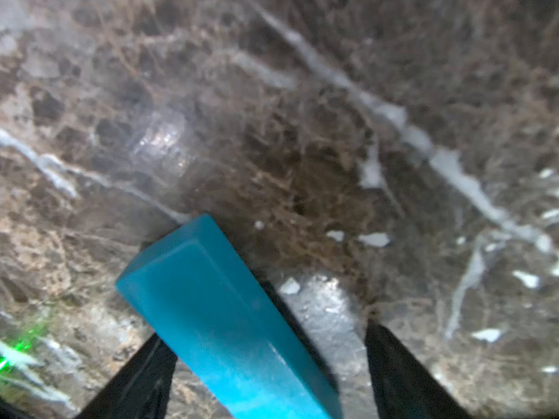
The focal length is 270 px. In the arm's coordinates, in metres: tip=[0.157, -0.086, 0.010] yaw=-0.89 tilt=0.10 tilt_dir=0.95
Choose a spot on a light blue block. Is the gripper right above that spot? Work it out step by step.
Light blue block: at (189, 285)
Going straight down, the gripper lands at: (267, 338)
Offset right in the picture ≈ -0.020 m
Offset up in the picture ≈ 0.033 m
Picture right, in the arm's axes = (cos(yaw), sin(yaw)) = (cos(-0.89), sin(-0.89)) = (0.629, -0.777)
Picture up, in the arm's axes = (-sin(yaw), cos(yaw)) = (0.777, 0.629)
Move = offset right × picture right + offset up × picture up = -0.020 × (0.629, -0.777) + 0.033 × (0.777, 0.629) = (0.013, 0.036) m
New position = tip + move = (0.157, -0.086) + (0.013, 0.036) = (0.170, -0.050) m
Length of the move = √(0.013² + 0.036²) = 0.038 m
Lined up (within 0.02 m)? 0.038 ≥ 0.02, so no
